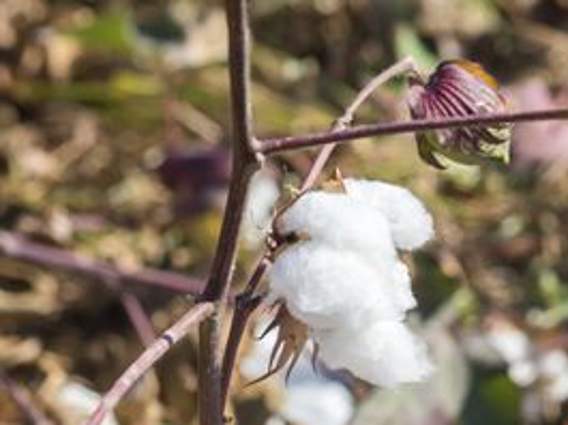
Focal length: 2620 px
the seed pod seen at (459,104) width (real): 3.7 cm
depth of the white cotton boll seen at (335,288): 96.6 cm
